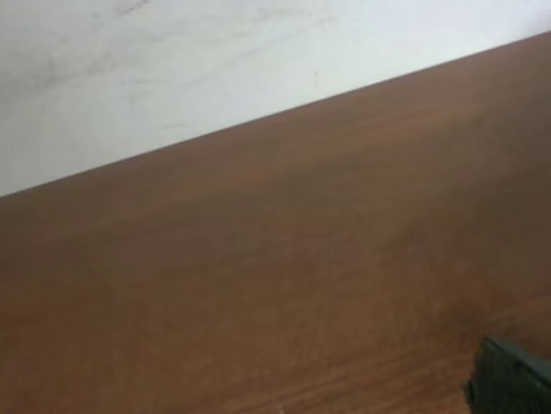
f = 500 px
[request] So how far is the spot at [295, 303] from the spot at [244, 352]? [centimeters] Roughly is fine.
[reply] Roughly 5 cm.
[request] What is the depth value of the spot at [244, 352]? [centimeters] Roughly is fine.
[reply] The spot at [244, 352] sits about 32 cm away.
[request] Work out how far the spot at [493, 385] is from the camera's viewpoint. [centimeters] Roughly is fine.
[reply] Looks like 9 cm.
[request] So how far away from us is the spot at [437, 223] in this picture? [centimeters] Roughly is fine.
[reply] 38 cm or so.
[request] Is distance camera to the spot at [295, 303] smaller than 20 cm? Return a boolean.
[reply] False
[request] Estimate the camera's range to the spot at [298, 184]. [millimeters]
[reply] 473 mm or so.
